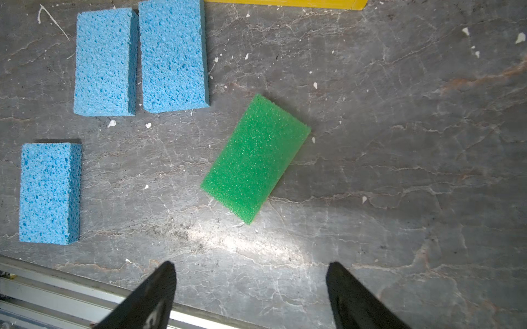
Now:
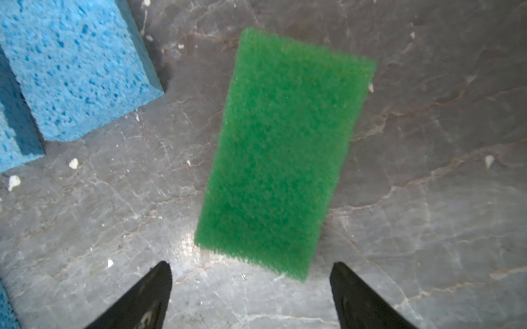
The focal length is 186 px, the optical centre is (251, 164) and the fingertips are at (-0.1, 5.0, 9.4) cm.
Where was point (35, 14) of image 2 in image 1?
[163, 51]
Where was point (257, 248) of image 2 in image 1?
[230, 199]
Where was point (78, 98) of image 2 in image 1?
[168, 95]
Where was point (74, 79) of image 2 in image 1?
[169, 86]
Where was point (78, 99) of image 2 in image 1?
[168, 95]
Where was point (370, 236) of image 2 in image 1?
[293, 220]
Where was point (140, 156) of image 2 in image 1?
[185, 133]
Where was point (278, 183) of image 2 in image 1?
[250, 170]
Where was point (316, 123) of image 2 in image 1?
[276, 147]
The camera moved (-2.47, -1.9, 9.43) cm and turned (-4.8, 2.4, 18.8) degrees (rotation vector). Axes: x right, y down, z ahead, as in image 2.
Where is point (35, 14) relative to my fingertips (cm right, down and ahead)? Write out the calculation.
Match in image 1: (163, 51)
Lens distortion: small
Without the rotation = (163, 51) rotated by (4.8, -2.4, -18.8) degrees = (111, 65)
Shift in x = 111 - 35 = 76 px
Pixels from centre = 111 - 251 = -140 px
Depth = (focal length * move right - pixels from centre * move ahead) / shift = (186 * (-2.47) - (-140) * 9.43) / 76 = (-459.42 - (-1320.2)) / 76 = 860.78 / 76 = 11.3 cm
Right of the camera ~ -13.2 cm
Down from the camera ~ -8.7 cm
Offset = (right, down, depth) - fingertips = (-13.2, -8.7, 11.3) - (-0.1, 5.0, 9.4) = (-13.1, -13.7, 1.9) cm
Between the fingers? no
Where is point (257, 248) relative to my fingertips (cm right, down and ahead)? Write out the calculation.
Match in image 1: (230, 199)
Lens distortion: small
Without the rotation = (230, 199) rotated by (4.8, -2.4, -18.8) degrees = (232, 190)
Shift in y = 190 - 248 = -58 px
Pixels from centre = 190 - 164 = 26 px
Depth = (focal length * move down - pixels from centre * move ahead) / shift = (186 * (-1.9) - 26 * 9.43) / (-58) = (-353.4 - 245.18) / (-58) = -598.58 / (-58) = 10.3 cm
Right of the camera ~ 0.3 cm
Down from the camera ~ 4.4 cm
Offset = (right, down, depth) - fingertips = (0.3, 4.4, 10.3) - (-0.1, 5.0, 9.4) = (0.4, -0.6, 0.9) cm
Between the fingers? maybe
